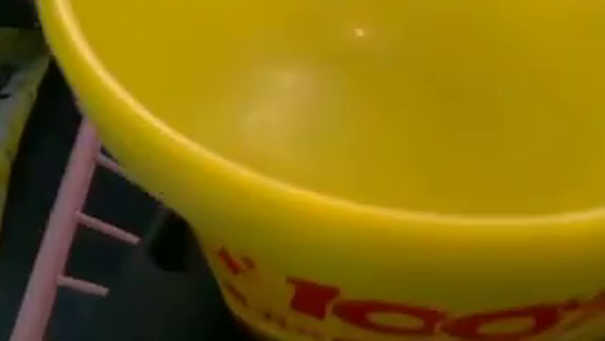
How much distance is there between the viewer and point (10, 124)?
1.639 ft

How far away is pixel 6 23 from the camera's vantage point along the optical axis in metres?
0.542

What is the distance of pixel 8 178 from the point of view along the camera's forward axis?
0.500 metres

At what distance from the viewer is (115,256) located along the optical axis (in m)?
0.459

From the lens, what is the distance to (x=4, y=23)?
54.2 centimetres

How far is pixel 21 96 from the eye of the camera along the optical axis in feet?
1.662

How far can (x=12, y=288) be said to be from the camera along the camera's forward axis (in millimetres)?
473
